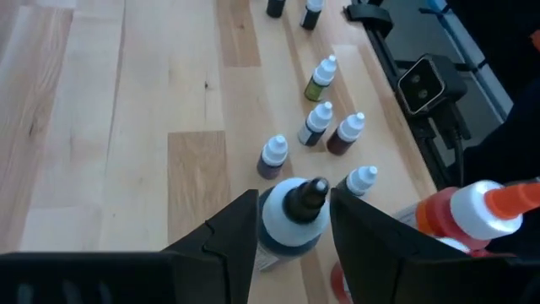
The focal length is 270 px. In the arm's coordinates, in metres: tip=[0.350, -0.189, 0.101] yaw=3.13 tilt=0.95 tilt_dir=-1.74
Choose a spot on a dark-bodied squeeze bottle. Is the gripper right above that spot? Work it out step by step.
Dark-bodied squeeze bottle: pixel (291, 221)
Where the gripper would land: (297, 202)
Error right in the picture ~ -0.001 m
Error up in the picture ~ -0.007 m
Picture right, in the arm's axes = (cos(yaw), sin(yaw)) = (cos(3.13), sin(3.13)) = (-1.000, 0.012)
Picture up, in the arm's axes = (-sin(yaw), cos(yaw)) = (-0.012, -1.000)
Move = error right * picture right + error up * picture up = -0.001 * (-1.000, 0.012) + (-0.007) * (-0.012, -1.000) = (0.001, 0.007) m
Target = tip + move = (0.350, -0.189) + (0.001, 0.007) = (0.351, -0.182) m
Length of the move = sqrt(0.001**2 + 0.007**2) = 0.007 m
Lined up (within 0.02 m)? 0.007 < 0.02, so yes
